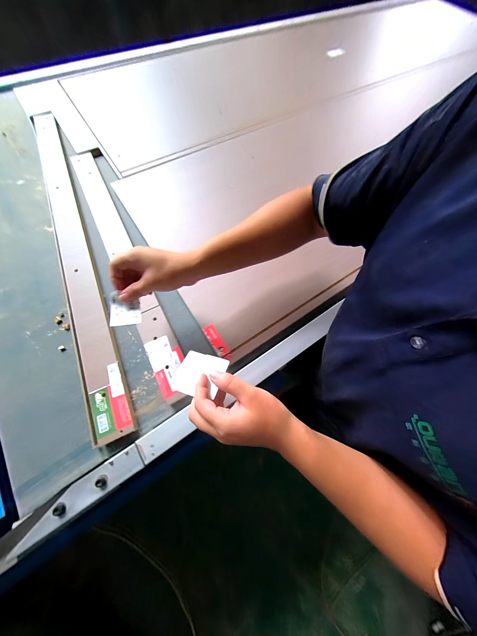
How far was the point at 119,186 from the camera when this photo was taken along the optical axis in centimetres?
53.6

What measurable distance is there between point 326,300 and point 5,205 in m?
0.84

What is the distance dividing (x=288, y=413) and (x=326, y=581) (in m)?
1.29

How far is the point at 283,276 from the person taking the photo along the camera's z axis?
1.490 feet

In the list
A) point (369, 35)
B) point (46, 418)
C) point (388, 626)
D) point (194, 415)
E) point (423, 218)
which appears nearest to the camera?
point (423, 218)

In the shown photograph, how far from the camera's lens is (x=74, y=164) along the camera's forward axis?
0.56m

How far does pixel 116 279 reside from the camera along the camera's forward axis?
0.30 meters

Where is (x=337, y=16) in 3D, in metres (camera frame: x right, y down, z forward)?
(0.478, -1.451, 0.964)

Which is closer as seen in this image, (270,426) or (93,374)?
(270,426)

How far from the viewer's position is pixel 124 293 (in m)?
0.30

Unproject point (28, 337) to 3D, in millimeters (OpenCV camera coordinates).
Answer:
(-422, 39, 403)

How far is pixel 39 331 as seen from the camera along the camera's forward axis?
40.8 centimetres

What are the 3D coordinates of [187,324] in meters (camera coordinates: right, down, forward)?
(-0.108, 0.013, 0.424)

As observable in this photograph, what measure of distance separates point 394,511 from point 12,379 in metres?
0.62

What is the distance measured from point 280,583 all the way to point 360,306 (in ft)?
4.71

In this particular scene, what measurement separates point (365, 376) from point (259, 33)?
1398 mm

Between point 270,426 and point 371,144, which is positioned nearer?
point 270,426

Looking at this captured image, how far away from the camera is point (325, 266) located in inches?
18.34

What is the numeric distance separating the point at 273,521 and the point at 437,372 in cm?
133.9

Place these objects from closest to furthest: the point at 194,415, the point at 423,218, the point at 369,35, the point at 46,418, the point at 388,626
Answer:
the point at 423,218, the point at 194,415, the point at 46,418, the point at 388,626, the point at 369,35

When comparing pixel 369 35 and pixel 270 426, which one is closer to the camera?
pixel 270 426

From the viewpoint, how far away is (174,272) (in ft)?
0.96

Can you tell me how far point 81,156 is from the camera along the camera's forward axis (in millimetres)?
560
